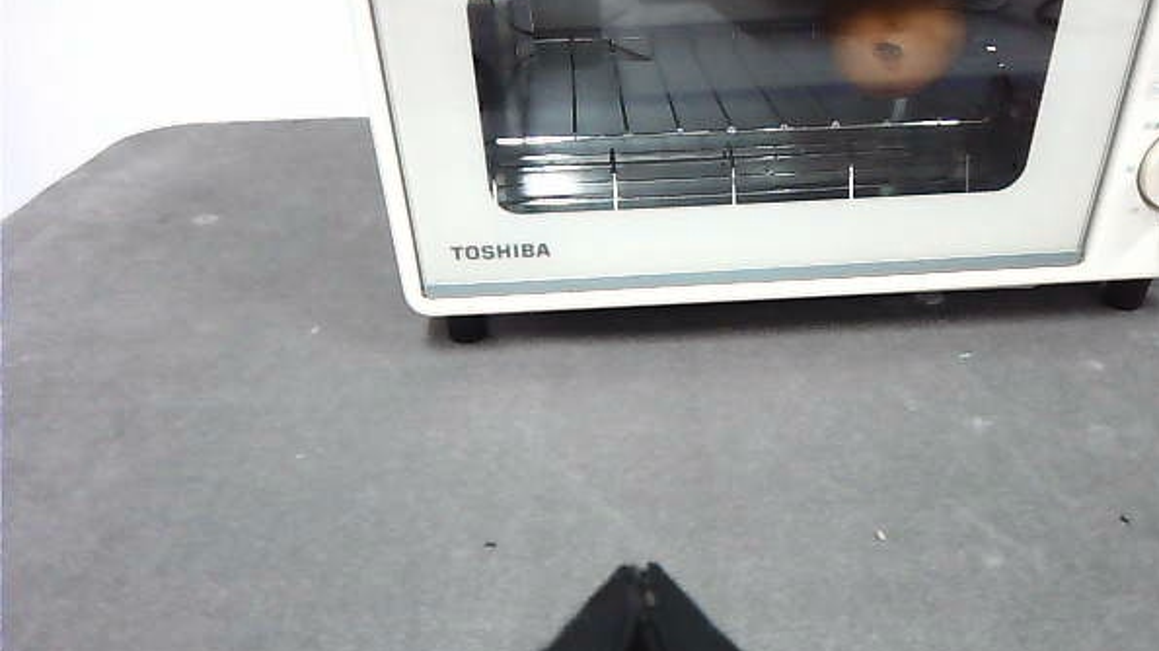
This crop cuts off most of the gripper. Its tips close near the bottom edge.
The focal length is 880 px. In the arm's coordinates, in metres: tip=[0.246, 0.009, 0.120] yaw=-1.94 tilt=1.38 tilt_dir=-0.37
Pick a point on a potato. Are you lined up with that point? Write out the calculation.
Potato: pixel (893, 39)
Spot straight below the gripper: below the image
Offset right in the image ≈ 0.097 m
Offset up in the image ≈ 0.269 m
Image right, in the arm's axes = (cos(yaw), sin(yaw)) = (cos(-1.94), sin(-1.94)) = (-0.361, -0.933)
Image up, in the arm's axes = (-sin(yaw), cos(yaw)) = (0.933, -0.361)
Move = offset right × image right + offset up × image up = 0.097 × (-0.361, -0.933) + 0.269 × (0.933, -0.361) = (0.216, -0.188) m
New position = tip + move = (0.246, 0.009) + (0.216, -0.188) = (0.462, -0.179) m
Length of the move = √(0.216² + (-0.188)²) = 0.286 m
Lined up (within 0.02 m)? 0.286 ≥ 0.02, so no
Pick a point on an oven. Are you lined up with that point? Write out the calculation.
Oven: pixel (782, 238)
Spot straight below the gripper: below the image
Offset right in the image ≈ 0.062 m
Offset up in the image ≈ 0.270 m
Image right, in the arm's axes = (cos(yaw), sin(yaw)) = (cos(-1.94), sin(-1.94)) = (-0.361, -0.933)
Image up, in the arm's axes = (-sin(yaw), cos(yaw)) = (0.933, -0.361)
Move = offset right × image right + offset up × image up = 0.062 × (-0.361, -0.933) + 0.270 × (0.933, -0.361) = (0.230, -0.155) m
New position = tip + move = (0.246, 0.009) + (0.230, -0.155) = (0.476, -0.146) m
Length of the move = √(0.230² + (-0.155)²) = 0.277 m
Lined up (within 0.02 m)? 0.277 ≥ 0.02, so no
